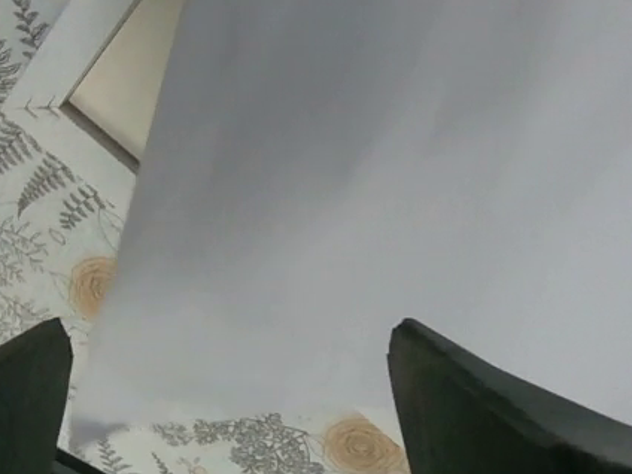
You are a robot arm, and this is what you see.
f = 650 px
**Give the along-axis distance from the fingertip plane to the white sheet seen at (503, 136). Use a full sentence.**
The fingertips would come level with the white sheet after a forward move of 0.103 metres.

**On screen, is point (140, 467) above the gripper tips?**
No.

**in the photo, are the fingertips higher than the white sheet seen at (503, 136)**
No.

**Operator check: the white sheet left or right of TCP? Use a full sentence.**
For alignment with the white sheet, the direction of travel is right.

